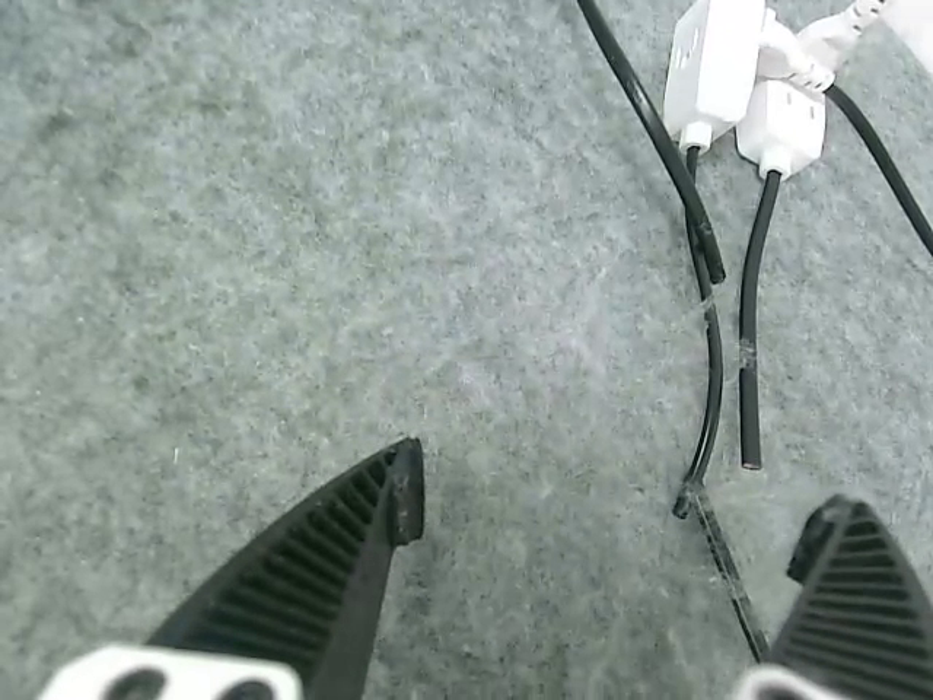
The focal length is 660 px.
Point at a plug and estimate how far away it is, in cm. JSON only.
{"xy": [782, 130], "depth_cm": 23.4}
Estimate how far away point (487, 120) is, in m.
0.200
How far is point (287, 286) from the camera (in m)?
0.163
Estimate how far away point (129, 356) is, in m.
0.145
